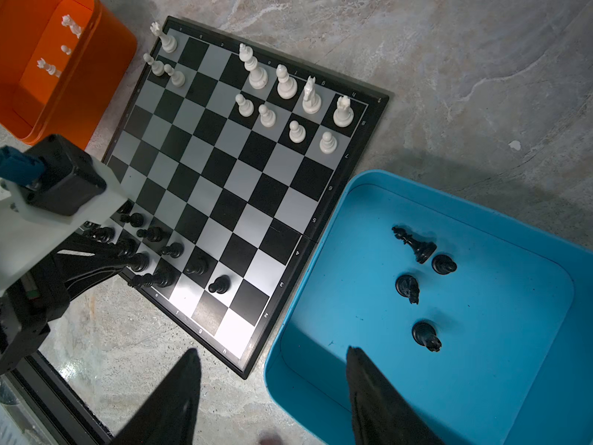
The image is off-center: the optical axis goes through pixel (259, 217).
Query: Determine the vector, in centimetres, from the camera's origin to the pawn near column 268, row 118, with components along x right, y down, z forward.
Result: (-0.4, -9.3, 24.6)
